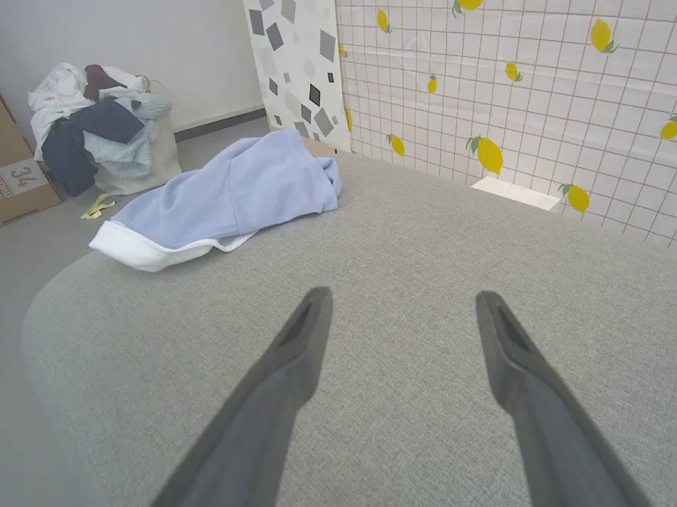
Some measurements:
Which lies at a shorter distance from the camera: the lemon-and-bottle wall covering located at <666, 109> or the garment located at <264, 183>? The garment
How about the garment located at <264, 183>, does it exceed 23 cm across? Nope
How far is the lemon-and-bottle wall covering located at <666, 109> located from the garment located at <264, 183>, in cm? 77.1 cm
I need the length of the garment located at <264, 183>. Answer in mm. 281 mm
